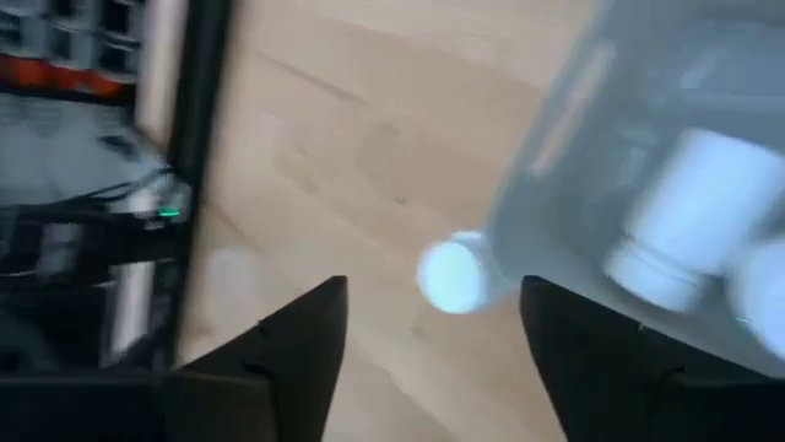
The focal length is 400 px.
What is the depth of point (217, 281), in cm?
47.1
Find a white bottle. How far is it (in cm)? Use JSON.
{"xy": [707, 204], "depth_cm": 17.0}
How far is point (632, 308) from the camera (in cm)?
20.3
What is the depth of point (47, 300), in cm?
22.7
